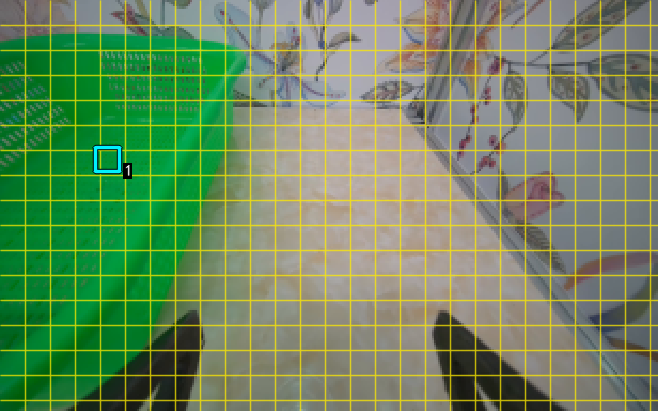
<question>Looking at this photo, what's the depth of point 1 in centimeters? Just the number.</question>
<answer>26.7</answer>
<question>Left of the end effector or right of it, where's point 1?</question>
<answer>left</answer>
